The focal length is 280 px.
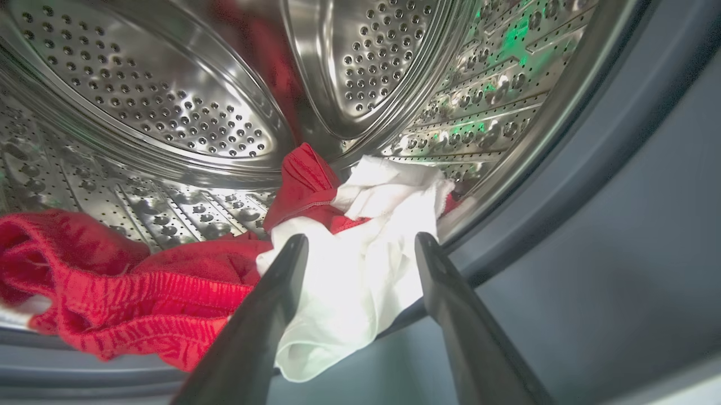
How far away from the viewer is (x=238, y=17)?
27.0 cm

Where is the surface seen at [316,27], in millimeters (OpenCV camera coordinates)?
(-48, -205, 291)

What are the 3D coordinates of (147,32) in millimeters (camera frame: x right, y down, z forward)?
(-214, -187, 264)

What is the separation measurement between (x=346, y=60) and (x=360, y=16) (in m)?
0.046

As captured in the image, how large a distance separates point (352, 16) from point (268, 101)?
0.437ft

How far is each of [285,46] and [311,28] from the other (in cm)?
3.4

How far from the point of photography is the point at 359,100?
335 millimetres

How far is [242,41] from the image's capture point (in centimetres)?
28.8

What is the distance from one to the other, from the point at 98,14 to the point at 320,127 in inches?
9.40

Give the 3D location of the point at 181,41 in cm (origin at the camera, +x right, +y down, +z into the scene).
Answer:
(-18.7, -18.3, 27.7)

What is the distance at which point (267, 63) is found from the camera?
1.004 feet

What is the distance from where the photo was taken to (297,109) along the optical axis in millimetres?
340

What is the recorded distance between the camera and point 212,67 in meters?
0.298

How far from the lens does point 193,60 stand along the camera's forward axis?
0.289 metres

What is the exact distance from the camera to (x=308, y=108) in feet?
1.123

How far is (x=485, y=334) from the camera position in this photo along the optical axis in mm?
63
